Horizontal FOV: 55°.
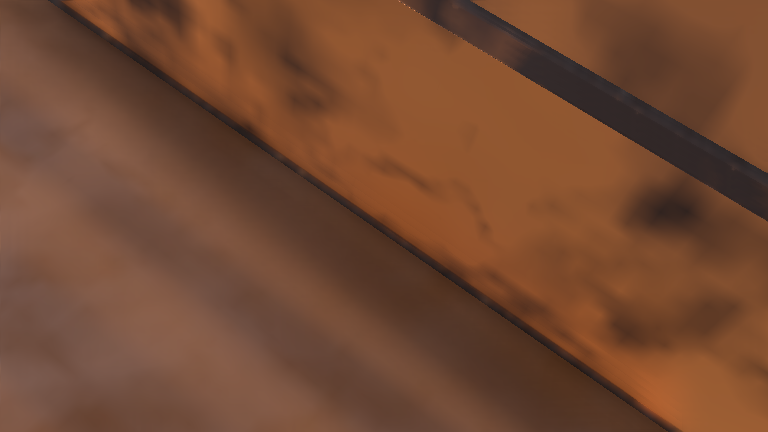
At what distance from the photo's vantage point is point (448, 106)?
7.57 inches

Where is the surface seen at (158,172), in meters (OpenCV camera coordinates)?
(-0.074, -0.014, 0.242)

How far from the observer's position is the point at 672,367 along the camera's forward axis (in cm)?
20.2

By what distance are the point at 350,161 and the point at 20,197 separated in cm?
10.3

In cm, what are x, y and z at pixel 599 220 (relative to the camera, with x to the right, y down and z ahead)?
(5.4, 0.1, 18.5)

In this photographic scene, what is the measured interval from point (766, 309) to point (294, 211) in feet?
0.46

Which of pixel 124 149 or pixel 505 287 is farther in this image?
pixel 124 149

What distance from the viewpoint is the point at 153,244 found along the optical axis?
8.88 inches

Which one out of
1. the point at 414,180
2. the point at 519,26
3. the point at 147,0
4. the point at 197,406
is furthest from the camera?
the point at 147,0

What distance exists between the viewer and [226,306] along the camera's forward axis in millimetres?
217

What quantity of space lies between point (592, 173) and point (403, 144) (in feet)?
0.19

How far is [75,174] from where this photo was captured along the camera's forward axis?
0.774 feet

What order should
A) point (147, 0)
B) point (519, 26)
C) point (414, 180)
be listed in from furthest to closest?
1. point (147, 0)
2. point (414, 180)
3. point (519, 26)

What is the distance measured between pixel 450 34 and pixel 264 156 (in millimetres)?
98

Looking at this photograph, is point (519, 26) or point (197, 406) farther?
point (197, 406)

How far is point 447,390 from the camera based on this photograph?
0.21 meters

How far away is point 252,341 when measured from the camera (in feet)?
0.70

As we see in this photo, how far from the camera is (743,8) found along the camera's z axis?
133 mm

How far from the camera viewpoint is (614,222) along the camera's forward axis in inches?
7.19

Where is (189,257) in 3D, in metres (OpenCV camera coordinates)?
(-0.060, 0.013, 0.225)

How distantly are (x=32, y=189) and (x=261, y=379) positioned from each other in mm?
96

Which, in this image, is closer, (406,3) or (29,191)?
(406,3)
